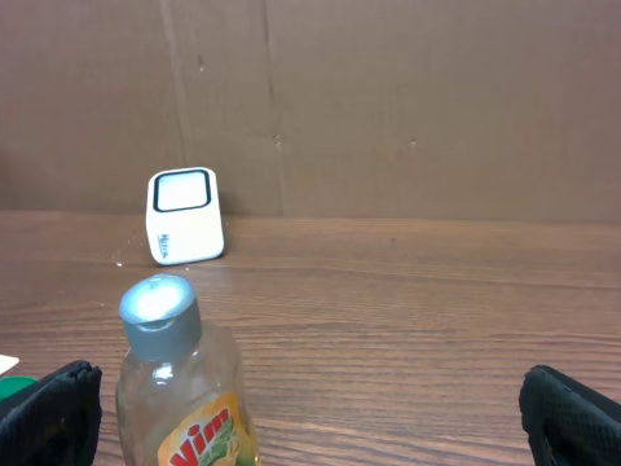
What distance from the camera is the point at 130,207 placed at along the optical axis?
0.714 meters

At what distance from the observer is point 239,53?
1.852 ft

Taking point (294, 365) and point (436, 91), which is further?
point (436, 91)

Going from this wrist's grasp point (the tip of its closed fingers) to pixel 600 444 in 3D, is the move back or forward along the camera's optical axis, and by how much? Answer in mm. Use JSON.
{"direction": "back", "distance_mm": 27}

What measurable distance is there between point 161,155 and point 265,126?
180mm

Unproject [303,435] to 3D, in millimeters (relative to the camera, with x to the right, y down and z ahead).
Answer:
(-5, 144, 298)

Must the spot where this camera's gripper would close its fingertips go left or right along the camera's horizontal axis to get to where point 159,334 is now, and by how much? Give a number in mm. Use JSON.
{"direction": "left", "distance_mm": 63}

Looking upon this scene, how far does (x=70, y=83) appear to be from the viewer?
2.085 feet

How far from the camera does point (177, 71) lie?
0.593 meters

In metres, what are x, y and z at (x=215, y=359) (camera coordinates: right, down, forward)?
(-0.043, 0.058, 0.193)

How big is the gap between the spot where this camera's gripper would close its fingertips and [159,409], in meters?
0.116

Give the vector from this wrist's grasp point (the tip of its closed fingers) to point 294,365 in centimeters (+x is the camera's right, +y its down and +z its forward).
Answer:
(-1.6, 7.9, 26.6)

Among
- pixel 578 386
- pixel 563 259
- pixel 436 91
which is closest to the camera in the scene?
pixel 578 386

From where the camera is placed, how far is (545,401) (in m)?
0.084

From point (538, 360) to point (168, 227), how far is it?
0.416 meters

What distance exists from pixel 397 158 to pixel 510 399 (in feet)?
1.169

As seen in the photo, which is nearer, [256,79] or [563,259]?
[563,259]

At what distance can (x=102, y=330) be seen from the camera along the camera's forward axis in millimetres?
422

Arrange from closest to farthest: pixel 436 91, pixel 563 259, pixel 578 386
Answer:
pixel 578 386 < pixel 563 259 < pixel 436 91

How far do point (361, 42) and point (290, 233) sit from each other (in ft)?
0.886

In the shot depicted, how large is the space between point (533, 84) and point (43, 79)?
697mm

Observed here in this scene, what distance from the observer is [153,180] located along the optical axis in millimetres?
565

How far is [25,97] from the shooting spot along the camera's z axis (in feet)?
2.178

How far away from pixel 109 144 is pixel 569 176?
67.8cm

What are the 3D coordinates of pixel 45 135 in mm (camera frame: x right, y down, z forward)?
(-429, -159, 686)

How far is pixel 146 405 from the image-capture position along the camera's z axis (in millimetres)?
181
